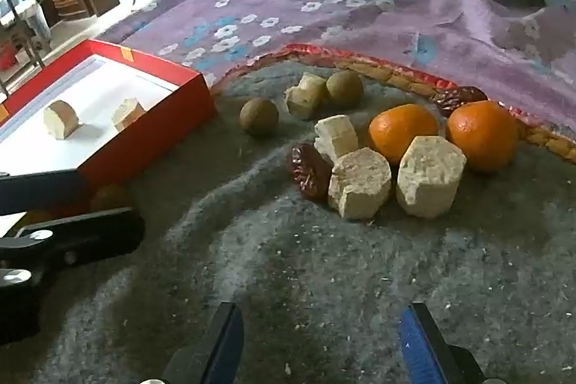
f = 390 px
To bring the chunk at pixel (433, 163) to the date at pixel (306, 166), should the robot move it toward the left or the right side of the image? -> left
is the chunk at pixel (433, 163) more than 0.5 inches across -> Yes.
